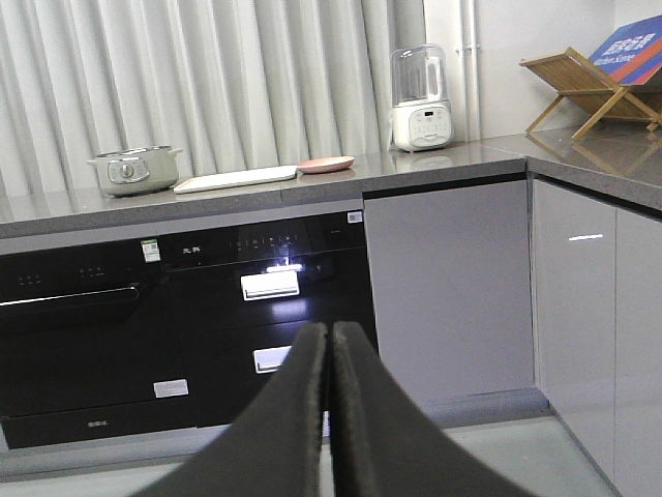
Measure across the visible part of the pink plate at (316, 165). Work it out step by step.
Physical size ≈ 17.7 cm
Opposite edges: (298, 168), (352, 162)
Apparent size = √((352 − 298)² + (168 − 162)²) = 54 px
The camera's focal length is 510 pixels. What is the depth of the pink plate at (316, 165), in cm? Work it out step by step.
Distance = focal length × physical size / apparent size = 510 × 17.7 / 54 = 167.2 cm
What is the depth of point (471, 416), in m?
1.65
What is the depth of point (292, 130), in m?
2.03
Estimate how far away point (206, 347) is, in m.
1.56
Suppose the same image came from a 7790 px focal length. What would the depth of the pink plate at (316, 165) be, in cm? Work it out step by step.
Distance = focal length × physical size / apparent size = 7790 × 17.7 / 54 = 2553.4 cm
